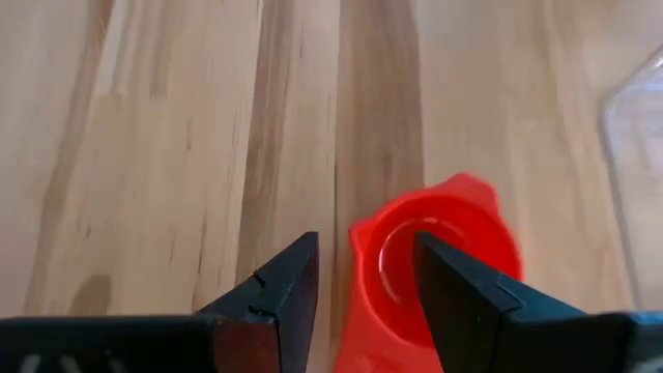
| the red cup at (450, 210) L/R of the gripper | right |
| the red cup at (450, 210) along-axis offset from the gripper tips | 2.5 centimetres |
